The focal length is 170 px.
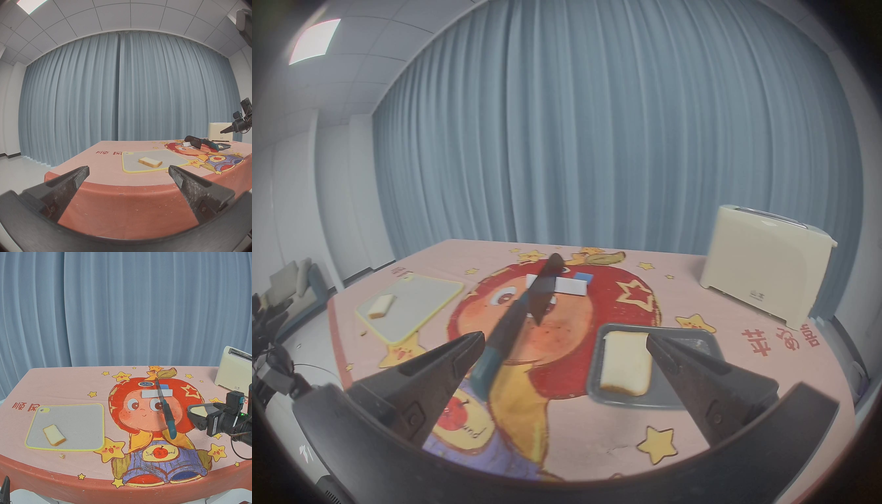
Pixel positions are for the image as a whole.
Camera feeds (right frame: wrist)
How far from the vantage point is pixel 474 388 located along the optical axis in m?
0.112

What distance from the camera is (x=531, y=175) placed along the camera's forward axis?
1010 mm

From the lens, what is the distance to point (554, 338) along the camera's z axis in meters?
0.214

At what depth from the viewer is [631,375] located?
139mm

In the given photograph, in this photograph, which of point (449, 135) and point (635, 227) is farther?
point (449, 135)

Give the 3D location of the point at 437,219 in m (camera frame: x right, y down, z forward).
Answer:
(-1.299, -0.332, 1.461)

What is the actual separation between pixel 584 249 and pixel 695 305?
33.8 centimetres

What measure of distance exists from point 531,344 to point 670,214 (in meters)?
0.936

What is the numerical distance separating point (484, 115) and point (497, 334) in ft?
4.556

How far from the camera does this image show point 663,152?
725 millimetres

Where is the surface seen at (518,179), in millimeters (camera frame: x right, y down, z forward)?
(-305, -459, 1010)

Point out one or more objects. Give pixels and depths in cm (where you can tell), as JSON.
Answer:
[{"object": "small grey tray", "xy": [684, 340]}, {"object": "bread", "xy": [626, 363], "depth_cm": 15.3}]

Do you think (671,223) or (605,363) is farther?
(671,223)

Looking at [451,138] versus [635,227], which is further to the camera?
[451,138]

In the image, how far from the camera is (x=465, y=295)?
30.6 centimetres

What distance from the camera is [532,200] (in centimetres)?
107.5

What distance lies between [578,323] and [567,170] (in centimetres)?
90.7

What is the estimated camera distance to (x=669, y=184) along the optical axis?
78.0 cm
